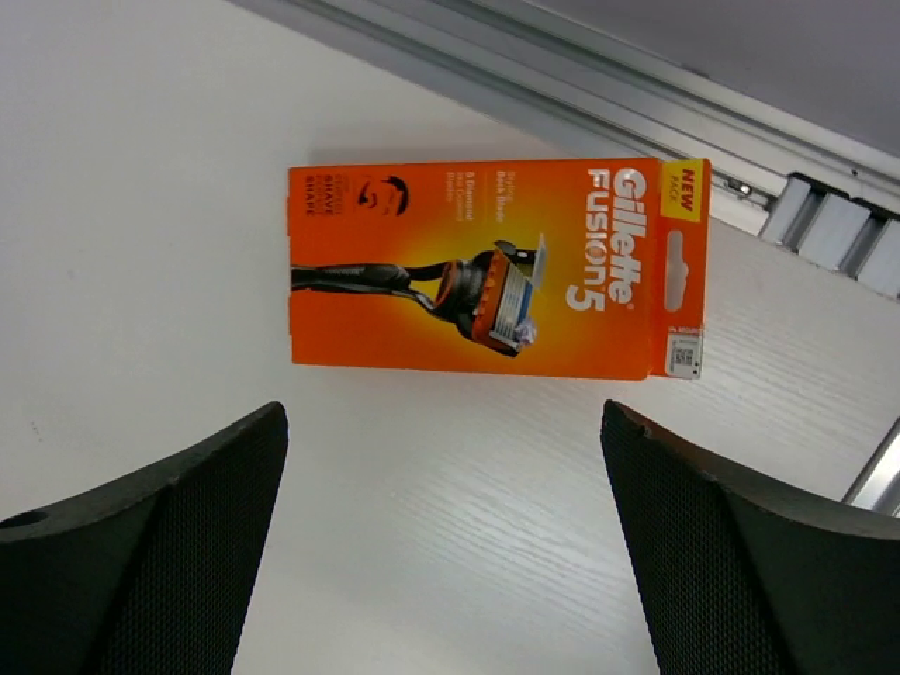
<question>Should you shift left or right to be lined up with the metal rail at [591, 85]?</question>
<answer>I'd say right.</answer>
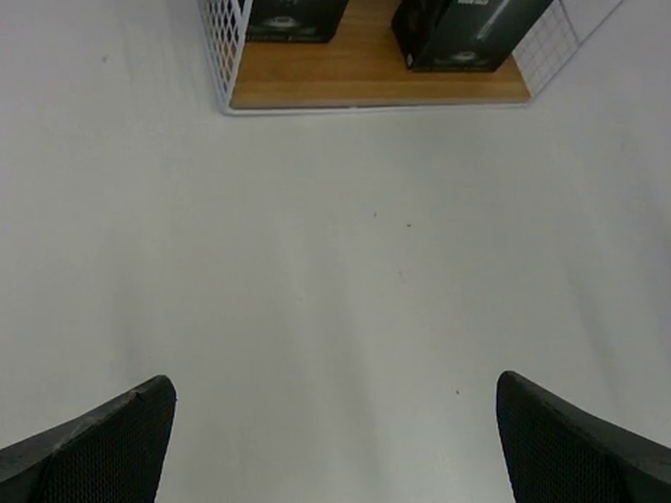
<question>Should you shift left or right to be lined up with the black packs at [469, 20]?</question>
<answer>I'd say right.</answer>
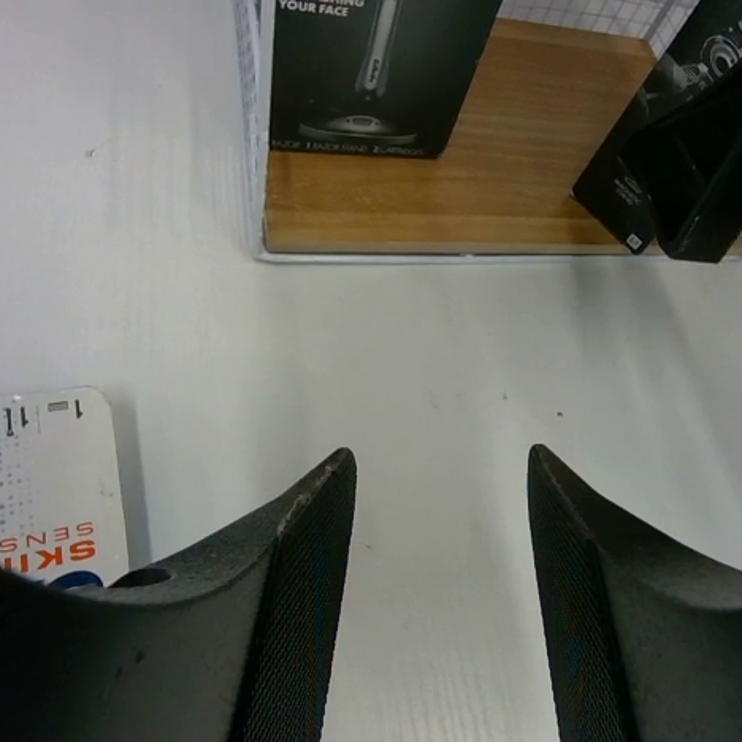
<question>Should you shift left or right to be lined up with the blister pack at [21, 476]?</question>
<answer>I'd say left.</answer>
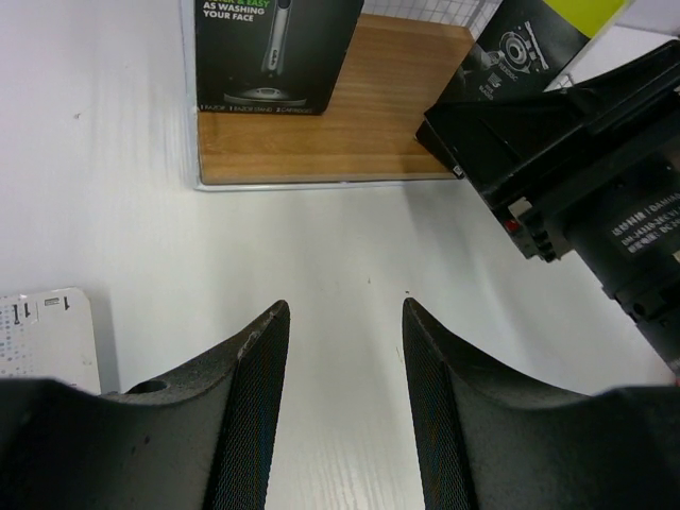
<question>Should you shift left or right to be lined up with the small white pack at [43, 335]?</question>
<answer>I'd say left.</answer>
